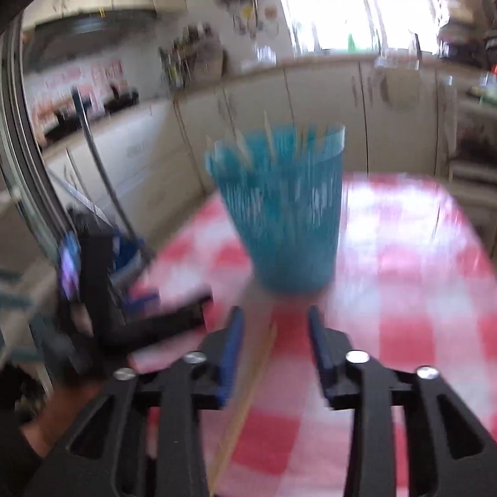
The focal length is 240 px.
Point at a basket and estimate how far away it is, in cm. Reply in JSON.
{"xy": [284, 200], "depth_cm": 17.7}
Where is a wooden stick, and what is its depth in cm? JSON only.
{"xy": [247, 384], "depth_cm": 19.0}
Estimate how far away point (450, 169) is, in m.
0.713
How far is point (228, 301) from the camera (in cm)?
27.5
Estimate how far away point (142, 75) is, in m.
1.280
